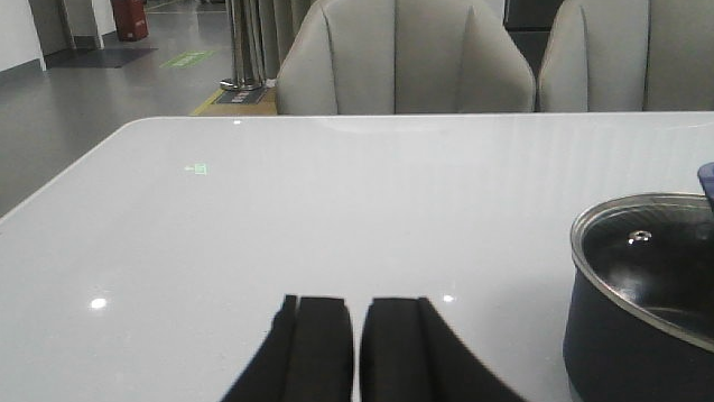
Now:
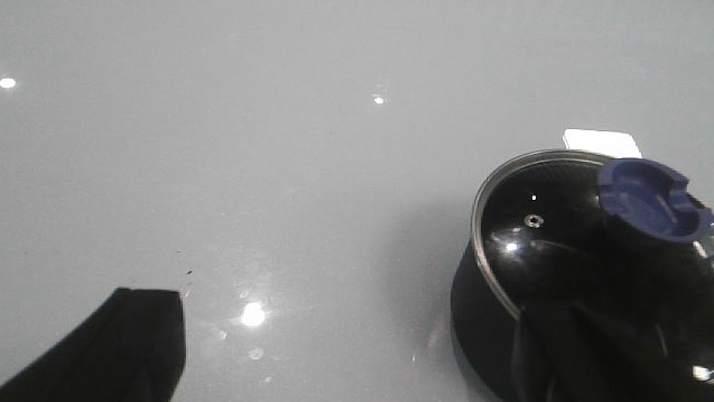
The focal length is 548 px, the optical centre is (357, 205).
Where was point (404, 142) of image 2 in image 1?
[484, 234]
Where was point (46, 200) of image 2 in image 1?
[141, 295]
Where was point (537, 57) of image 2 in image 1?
[606, 167]
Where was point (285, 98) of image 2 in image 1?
[363, 210]
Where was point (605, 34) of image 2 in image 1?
[671, 146]
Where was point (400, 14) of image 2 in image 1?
[464, 147]
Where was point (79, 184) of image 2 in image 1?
[172, 282]
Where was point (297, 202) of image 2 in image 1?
[382, 286]
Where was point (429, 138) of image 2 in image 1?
[510, 231]
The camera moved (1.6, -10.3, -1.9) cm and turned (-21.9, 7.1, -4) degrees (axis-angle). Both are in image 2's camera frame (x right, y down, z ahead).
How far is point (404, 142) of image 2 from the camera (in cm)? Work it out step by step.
Match in image 1: (484, 234)
Lens distortion: small
Without the rotation = (484, 234) rotated by (21.9, -7.1, 4) degrees = (423, 26)
Parallax in y = 26 - 142 = -116 px
Pixels from centre = 26 - 205 = -179 px
Depth = (focal length * move down - pixels from centre * move ahead) / parallax = (548 * (-10.3) - (-179) * (-1.9)) / (-116) = (-5644.4 - 340.1) / (-116) = -5984.5 / (-116) = 51.6 cm
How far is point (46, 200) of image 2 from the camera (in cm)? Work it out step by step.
Match in image 1: (141, 295)
Lens distortion: small
Without the rotation = (141, 295) rotated by (21.9, -7.1, 4) degrees = (54, 62)
Parallax in y = 62 - 200 = -138 px
Pixels from centre = 62 - 205 = -143 px
Depth = (focal length * move down - pixels from centre * move ahead) / parallax = (548 * (-10.3) - (-143) * (-1.9)) / (-138) = (-5644.4 - 271.7) / (-138) = -5916.1 / (-138) = 42.9 cm
